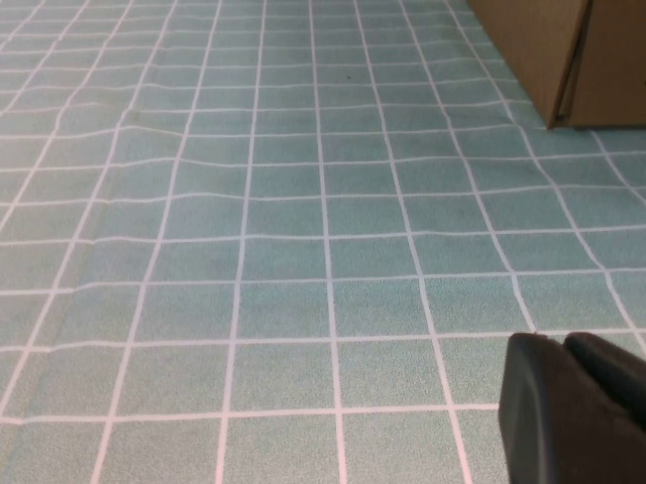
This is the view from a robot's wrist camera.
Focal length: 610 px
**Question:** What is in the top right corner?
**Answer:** It is a brown box, only partly in view.

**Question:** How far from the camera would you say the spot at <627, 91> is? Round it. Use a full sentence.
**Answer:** From the lens, the spot at <627, 91> is about 16 inches away.

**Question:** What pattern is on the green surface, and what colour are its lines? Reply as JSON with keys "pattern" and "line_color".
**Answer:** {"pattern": "grid", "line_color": "white"}

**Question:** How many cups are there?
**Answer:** There are no cups in view.

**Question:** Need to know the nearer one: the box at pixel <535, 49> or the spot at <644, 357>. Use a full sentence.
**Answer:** Out of the box at pixel <535, 49> and the spot at <644, 357>, closest to the camera is the spot at <644, 357>.

